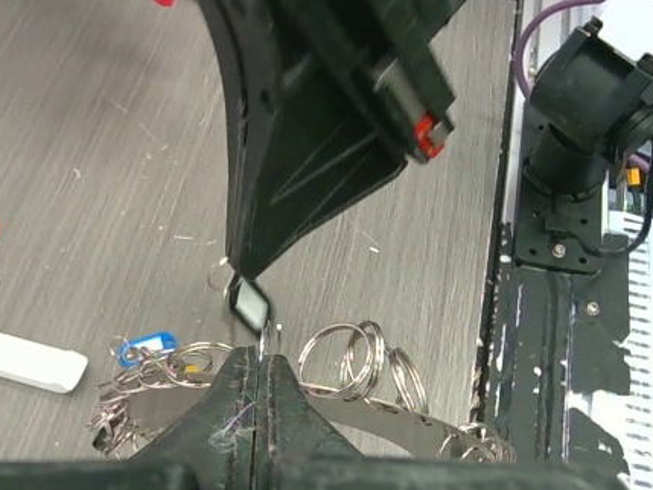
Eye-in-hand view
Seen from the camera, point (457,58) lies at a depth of 66 centimeters.
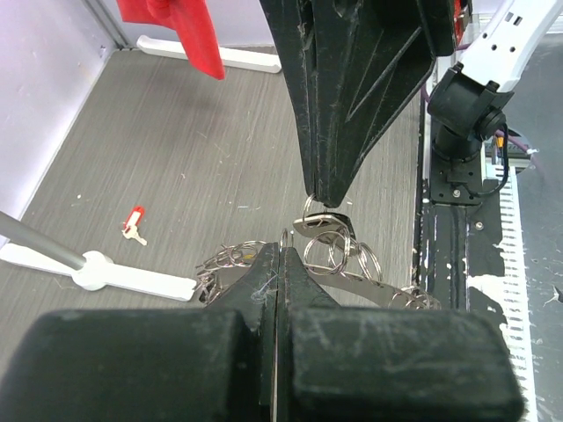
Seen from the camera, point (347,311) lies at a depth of 4 centimeters.
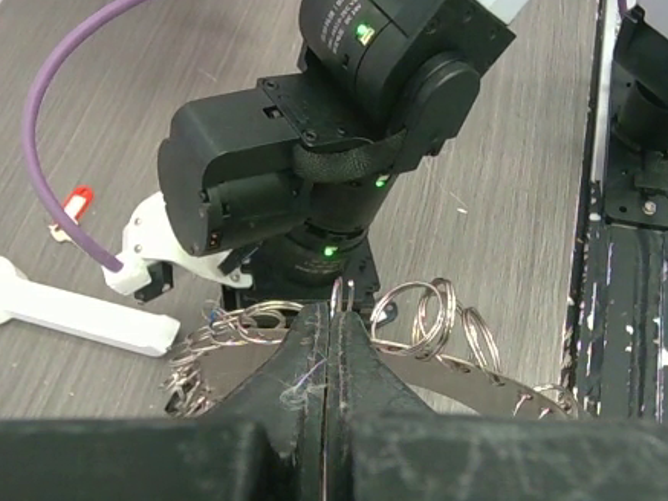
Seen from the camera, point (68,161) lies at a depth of 60 centimeters.
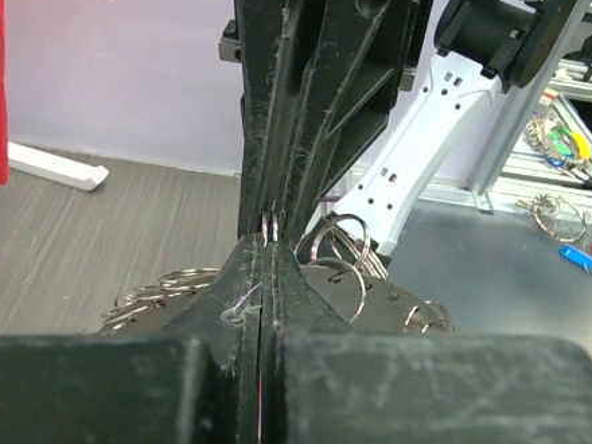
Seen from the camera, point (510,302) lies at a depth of 69 centimeters.
